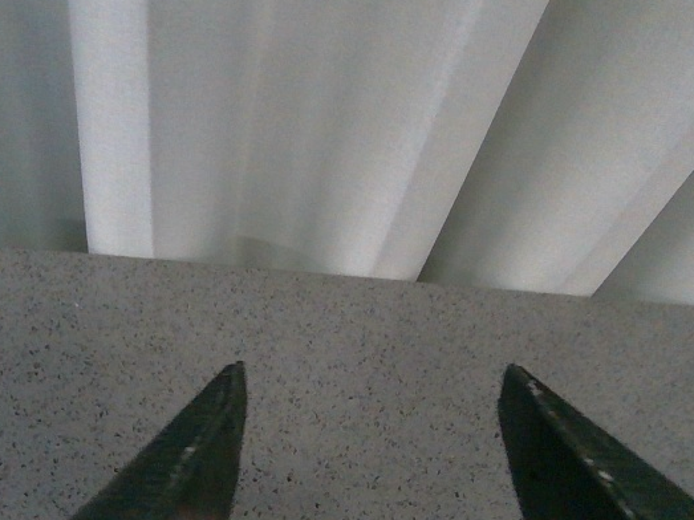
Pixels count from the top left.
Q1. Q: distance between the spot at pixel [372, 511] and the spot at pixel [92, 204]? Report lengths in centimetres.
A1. 24.3

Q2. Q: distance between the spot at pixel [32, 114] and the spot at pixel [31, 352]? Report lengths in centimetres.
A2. 14.3

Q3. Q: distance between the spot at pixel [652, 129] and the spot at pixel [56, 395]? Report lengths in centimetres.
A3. 36.8

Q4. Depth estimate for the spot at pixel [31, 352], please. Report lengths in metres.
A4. 0.272

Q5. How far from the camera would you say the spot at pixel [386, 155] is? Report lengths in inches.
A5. 13.1

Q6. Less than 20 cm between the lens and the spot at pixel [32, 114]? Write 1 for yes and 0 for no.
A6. 0

